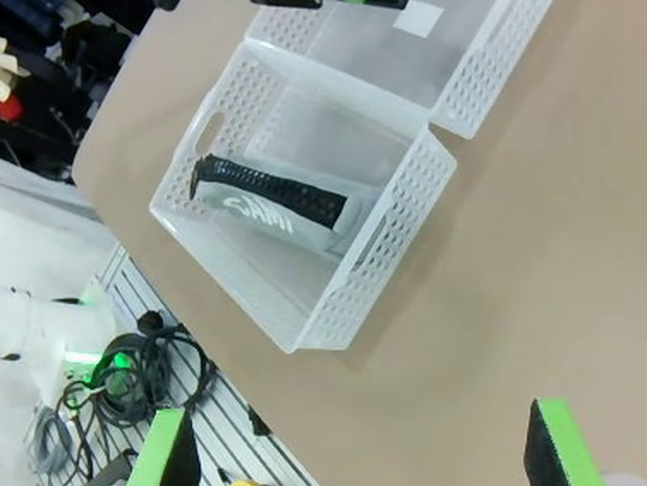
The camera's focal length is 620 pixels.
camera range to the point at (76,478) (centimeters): 98.0
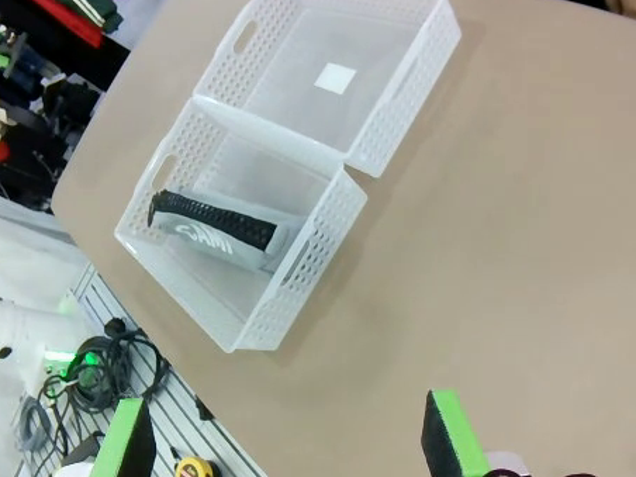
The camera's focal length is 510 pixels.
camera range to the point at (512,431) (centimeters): 37.9
